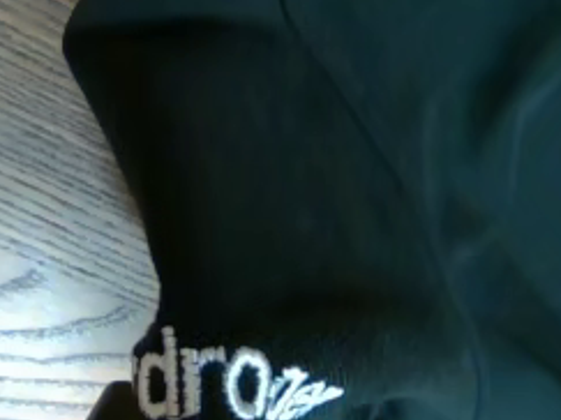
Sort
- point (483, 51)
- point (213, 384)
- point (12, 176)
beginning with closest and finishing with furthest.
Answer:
1. point (213, 384)
2. point (12, 176)
3. point (483, 51)

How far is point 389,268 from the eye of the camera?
9.16 inches

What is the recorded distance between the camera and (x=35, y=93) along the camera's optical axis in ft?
0.628

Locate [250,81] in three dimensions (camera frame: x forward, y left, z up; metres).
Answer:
(0.200, 0.008, 0.034)

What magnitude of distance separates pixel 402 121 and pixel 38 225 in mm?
110

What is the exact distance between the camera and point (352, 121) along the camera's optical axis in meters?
0.220

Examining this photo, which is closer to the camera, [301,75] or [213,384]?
[213,384]

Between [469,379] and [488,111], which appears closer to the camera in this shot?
[488,111]

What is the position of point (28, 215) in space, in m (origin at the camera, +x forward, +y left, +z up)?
(0.207, 0.072, -0.002)

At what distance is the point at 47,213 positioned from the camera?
0.208 metres

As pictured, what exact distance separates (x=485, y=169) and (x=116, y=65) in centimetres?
12.0

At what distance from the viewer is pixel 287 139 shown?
20.7 centimetres

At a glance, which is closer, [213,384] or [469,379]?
[213,384]

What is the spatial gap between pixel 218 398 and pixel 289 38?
134 millimetres

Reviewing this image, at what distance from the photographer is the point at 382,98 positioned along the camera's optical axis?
221 millimetres

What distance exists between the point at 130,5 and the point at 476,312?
0.156m

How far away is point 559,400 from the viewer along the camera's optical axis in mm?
291

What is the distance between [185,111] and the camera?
192mm

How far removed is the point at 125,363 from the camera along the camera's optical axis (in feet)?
0.787

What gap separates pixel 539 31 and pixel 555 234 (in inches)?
2.84

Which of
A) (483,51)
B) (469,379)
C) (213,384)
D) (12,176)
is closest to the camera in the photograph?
(213,384)

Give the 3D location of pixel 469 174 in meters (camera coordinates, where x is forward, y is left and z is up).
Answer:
(0.242, -0.057, 0.011)
